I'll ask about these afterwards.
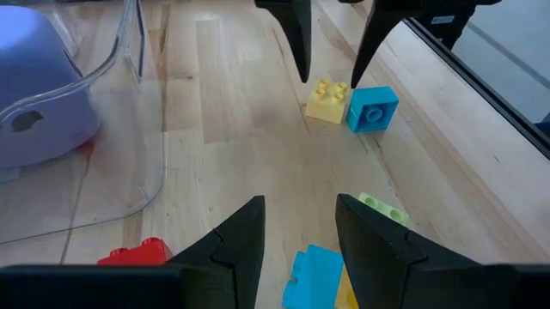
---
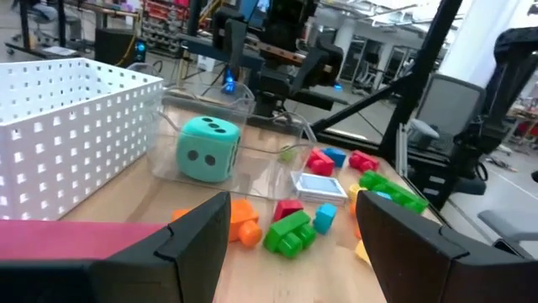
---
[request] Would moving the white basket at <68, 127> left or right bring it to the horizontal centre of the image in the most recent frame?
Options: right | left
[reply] right
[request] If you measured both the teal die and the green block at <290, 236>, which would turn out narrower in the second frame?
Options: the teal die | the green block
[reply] the green block
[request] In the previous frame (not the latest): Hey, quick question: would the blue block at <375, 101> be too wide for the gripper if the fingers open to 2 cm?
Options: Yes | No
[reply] Yes
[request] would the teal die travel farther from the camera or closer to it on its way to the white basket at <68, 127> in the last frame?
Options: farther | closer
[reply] closer
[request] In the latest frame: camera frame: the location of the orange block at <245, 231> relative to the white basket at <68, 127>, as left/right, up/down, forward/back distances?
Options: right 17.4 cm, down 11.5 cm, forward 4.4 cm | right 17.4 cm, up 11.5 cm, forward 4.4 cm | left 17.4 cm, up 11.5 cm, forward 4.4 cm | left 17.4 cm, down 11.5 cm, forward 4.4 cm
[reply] right 17.4 cm, down 11.5 cm, forward 4.4 cm
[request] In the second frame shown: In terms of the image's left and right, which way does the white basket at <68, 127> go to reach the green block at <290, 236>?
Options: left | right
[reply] right
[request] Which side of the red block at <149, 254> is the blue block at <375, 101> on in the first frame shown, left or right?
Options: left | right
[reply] right
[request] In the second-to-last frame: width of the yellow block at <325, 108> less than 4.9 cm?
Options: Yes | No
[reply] Yes
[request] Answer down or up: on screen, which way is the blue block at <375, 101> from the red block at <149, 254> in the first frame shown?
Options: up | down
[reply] up
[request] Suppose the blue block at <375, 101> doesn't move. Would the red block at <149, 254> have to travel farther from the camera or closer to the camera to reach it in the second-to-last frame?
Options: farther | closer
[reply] farther
